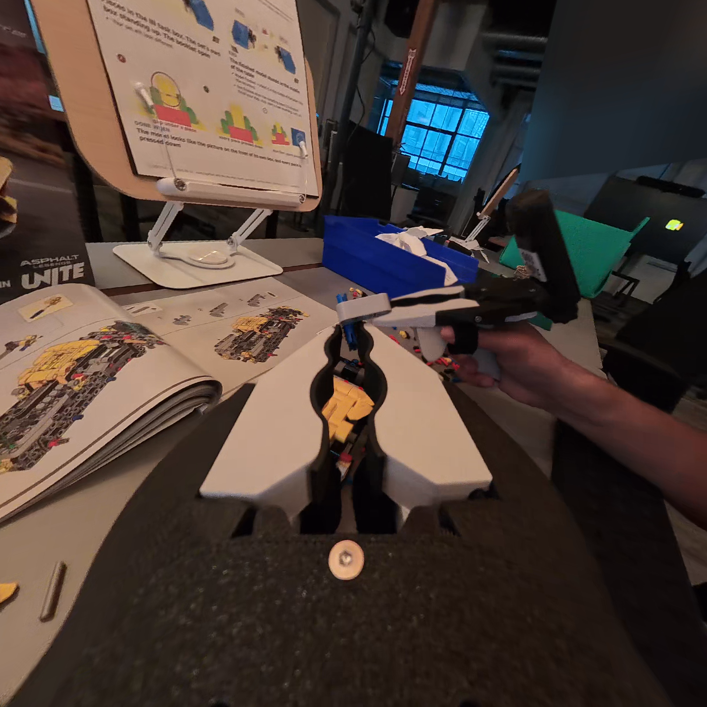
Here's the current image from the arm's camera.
**In terms of distance from the camera, does pixel (450, 625) exceed pixel (397, 317)? Answer yes or no.**
no

**Say the depth of pixel (143, 88). Give it in inches. Roughly is fine.**
12 in

**what is distance of pixel (313, 348) to the camera
Give it in inches. Roughly is fine.**
4 in

**what depth is pixel (27, 233) at
Give it in inches. Roughly is fine.**
11 in

**Pixel (4, 74) further away than pixel (256, 279)? Answer yes or no.**
no

**What's the spatial distance between pixel (143, 88) and pixel (450, 625), in inches? Roughly is fine.**
18 in

